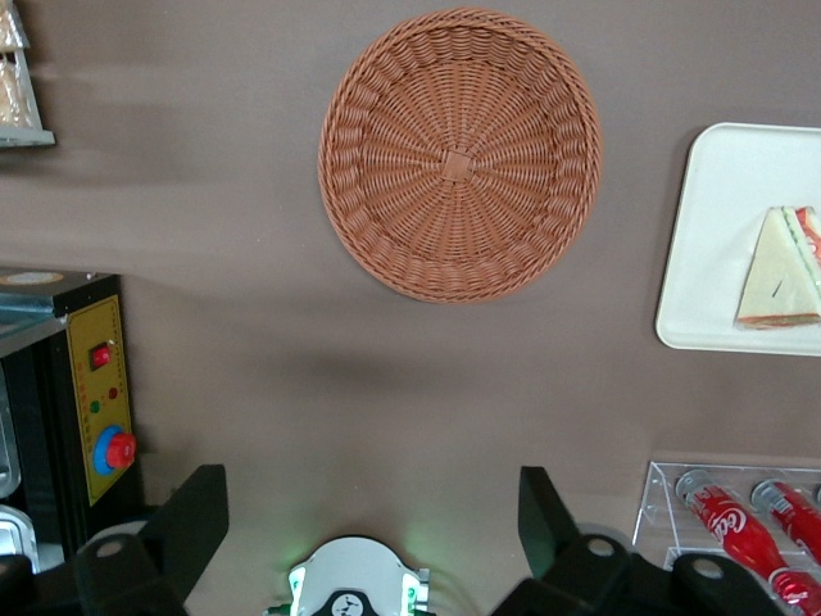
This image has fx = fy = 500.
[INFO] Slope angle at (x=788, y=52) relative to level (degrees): 0
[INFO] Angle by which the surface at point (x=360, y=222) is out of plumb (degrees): 38
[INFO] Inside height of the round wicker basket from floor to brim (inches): 2
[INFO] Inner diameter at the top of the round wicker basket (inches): 11
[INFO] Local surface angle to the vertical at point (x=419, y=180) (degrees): 90
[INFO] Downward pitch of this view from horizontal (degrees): 75
